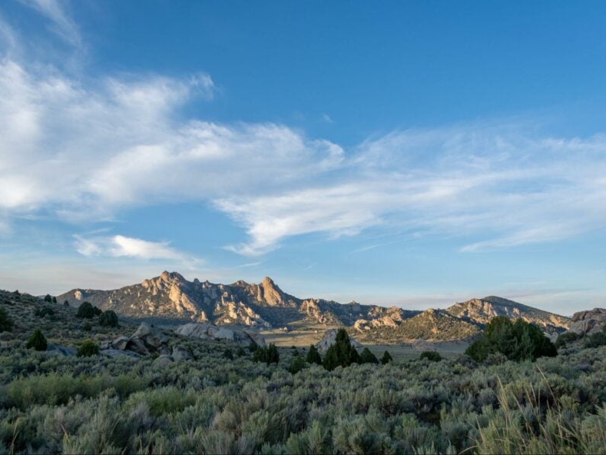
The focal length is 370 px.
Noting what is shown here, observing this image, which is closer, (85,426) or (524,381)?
(85,426)

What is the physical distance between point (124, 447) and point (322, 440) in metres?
2.35

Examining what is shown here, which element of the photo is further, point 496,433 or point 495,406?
point 495,406

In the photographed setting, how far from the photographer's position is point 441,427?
18.4 ft

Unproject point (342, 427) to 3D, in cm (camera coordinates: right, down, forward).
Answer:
(50, 258, 479)

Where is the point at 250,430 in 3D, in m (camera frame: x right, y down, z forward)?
(-0.70, 2.70, 4.95)

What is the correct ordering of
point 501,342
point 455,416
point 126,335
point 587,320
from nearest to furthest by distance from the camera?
point 455,416 → point 501,342 → point 126,335 → point 587,320

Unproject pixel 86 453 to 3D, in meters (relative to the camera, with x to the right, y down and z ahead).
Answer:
(-2.26, 2.36, 3.88)

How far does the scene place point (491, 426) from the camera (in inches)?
175

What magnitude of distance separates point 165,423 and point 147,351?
31.3m

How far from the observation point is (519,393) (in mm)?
6792

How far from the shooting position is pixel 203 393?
861cm

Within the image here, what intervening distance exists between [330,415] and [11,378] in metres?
12.7

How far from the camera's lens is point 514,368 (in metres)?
12.3

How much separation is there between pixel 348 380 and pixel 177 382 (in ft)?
19.3

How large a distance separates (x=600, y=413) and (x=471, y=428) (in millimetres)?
1571

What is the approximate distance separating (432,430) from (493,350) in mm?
23485

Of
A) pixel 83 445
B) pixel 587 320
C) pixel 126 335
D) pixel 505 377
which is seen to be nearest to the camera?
pixel 83 445

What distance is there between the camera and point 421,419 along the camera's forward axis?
6.85 meters

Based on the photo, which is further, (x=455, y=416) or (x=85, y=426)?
(x=455, y=416)

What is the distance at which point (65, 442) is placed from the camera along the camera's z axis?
14.4 ft

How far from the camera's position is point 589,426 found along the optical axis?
15.0 feet

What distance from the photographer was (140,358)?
74.3 feet
